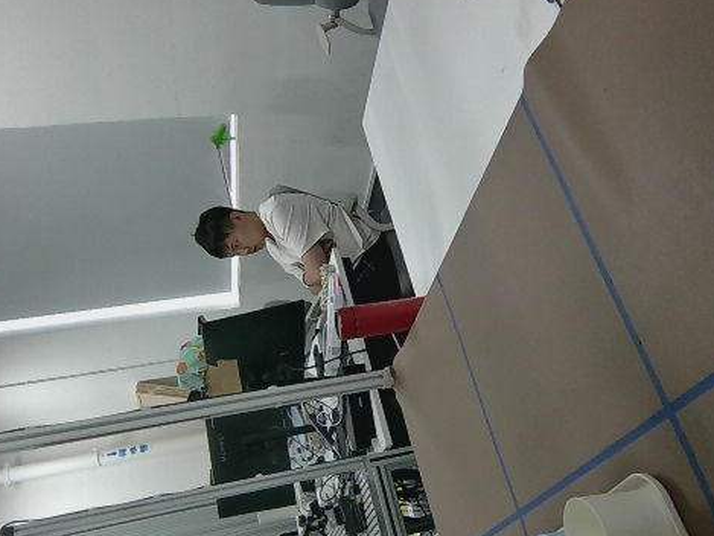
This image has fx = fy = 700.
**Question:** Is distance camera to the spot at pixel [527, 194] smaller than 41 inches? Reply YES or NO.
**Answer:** YES

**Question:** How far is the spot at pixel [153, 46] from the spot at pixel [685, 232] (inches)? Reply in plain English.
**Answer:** approx 109.7 inches

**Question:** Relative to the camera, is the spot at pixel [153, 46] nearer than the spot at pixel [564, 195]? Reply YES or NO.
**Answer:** NO

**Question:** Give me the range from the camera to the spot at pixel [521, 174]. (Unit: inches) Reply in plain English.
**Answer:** Close to 33.2 inches.

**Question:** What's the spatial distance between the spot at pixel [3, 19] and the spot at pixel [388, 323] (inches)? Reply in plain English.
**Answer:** 86.3 inches or so.

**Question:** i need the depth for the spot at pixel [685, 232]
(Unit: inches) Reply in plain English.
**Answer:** Close to 22.9 inches.

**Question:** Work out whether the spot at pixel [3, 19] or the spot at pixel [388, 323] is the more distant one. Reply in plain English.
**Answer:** The spot at pixel [3, 19], it's more distant.

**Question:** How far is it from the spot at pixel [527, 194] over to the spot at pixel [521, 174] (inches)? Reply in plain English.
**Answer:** Best guess: 1.1 inches.

